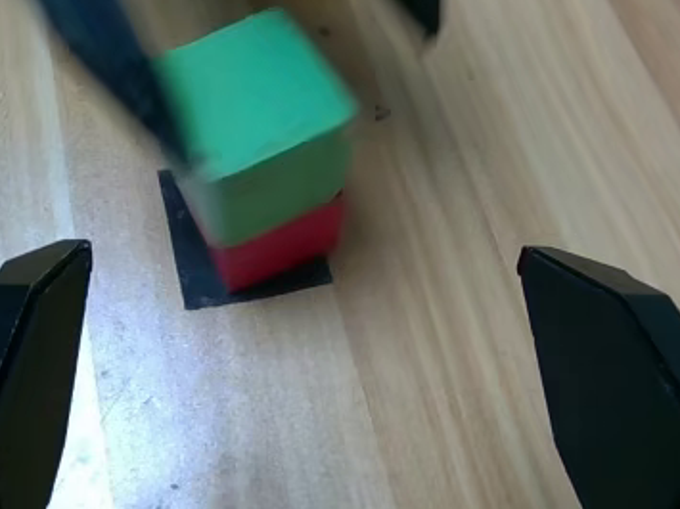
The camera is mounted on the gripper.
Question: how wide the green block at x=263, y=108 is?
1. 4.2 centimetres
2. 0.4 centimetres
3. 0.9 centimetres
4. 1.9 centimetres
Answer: 1

